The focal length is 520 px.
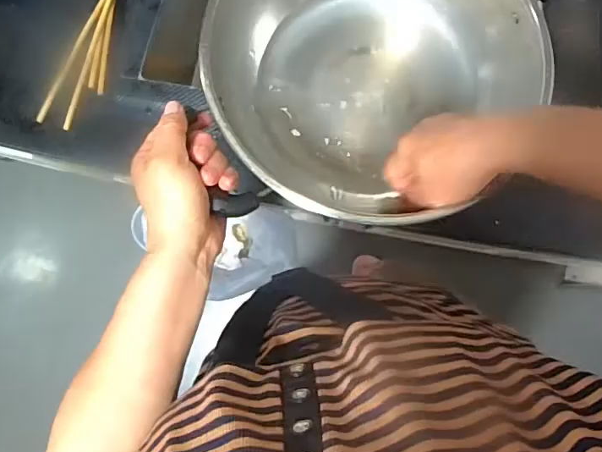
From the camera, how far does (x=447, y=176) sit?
33.2cm

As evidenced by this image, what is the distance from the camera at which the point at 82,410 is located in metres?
0.323

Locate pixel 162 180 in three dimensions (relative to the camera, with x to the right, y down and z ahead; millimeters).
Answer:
(-88, -28, 321)

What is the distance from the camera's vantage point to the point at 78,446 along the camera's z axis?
12.62 inches

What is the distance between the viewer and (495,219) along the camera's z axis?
0.553m

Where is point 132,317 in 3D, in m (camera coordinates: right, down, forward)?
(-0.110, 0.062, 0.330)

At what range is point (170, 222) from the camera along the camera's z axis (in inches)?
12.77

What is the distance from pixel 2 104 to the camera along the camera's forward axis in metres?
0.568

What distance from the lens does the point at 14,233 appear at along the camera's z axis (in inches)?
49.71

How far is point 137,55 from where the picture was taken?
1.832 ft

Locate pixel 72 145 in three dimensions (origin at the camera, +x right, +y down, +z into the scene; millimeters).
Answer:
(-267, -87, 564)

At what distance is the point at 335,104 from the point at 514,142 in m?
0.218

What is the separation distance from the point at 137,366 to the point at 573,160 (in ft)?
0.984

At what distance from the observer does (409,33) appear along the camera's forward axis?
468 mm
